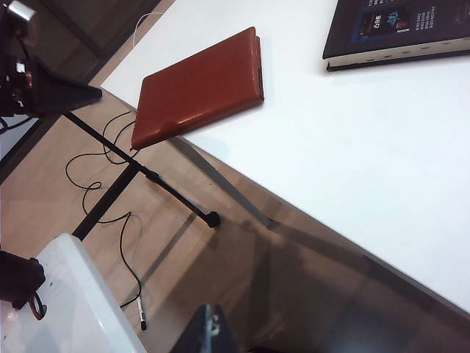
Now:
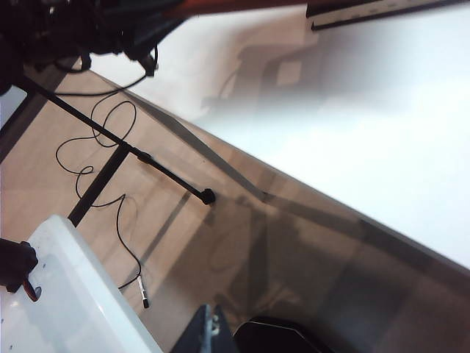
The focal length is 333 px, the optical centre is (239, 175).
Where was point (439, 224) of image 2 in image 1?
[448, 271]
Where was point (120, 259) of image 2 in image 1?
[121, 277]
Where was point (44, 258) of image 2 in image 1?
[51, 276]
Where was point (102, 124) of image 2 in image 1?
[113, 141]
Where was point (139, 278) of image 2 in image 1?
[139, 299]
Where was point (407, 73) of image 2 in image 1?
[419, 120]
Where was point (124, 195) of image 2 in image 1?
[130, 212]
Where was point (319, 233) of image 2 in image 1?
[324, 264]
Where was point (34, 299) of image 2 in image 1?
[39, 317]
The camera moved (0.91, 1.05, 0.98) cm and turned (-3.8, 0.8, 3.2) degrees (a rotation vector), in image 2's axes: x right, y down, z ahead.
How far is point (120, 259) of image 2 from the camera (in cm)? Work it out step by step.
In image 1: (121, 277)
Lens distortion: small
Without the rotation = (121, 277) rotated by (3.8, -0.8, -3.2) degrees = (123, 260)
Shift in x = 123 − 120 = 3 px, too small to triangulate
Estimated depth ≈ 145.7 cm
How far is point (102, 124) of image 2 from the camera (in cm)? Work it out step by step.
In image 1: (113, 141)
Lens distortion: small
Without the rotation = (113, 141) rotated by (3.8, -0.8, -3.2) degrees = (104, 126)
Shift in x = 104 − 102 = 2 px, too small to triangulate
Estimated depth ≈ 198.7 cm
